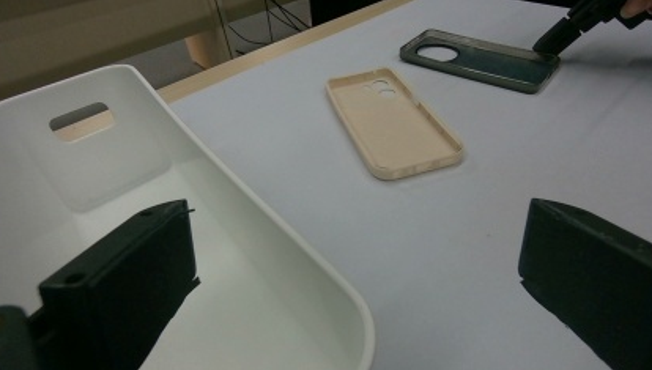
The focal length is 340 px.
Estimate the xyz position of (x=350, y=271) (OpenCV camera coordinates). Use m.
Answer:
(0.016, 0.055, 0.217)

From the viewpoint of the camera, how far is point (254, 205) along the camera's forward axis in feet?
0.465

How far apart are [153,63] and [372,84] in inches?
88.62

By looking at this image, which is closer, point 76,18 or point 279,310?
point 279,310

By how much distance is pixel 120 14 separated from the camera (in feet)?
4.510

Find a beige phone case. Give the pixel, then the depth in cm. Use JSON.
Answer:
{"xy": [392, 128], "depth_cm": 32.4}

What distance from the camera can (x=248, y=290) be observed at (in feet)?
0.695

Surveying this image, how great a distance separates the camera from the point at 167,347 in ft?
0.626

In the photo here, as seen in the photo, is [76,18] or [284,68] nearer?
[284,68]

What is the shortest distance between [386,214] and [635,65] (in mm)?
355

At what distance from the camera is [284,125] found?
1.133 feet

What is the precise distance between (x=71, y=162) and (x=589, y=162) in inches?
15.87

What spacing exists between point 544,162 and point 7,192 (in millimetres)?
390

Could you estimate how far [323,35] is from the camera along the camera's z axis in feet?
1.857

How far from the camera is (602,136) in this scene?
293 millimetres

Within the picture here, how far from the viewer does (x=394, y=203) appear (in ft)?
0.841

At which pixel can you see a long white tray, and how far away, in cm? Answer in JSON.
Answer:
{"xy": [230, 178], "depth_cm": 14.8}

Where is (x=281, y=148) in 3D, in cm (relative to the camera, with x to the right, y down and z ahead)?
(-4.2, -3.4, 31.8)

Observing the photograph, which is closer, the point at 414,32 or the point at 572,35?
the point at 572,35
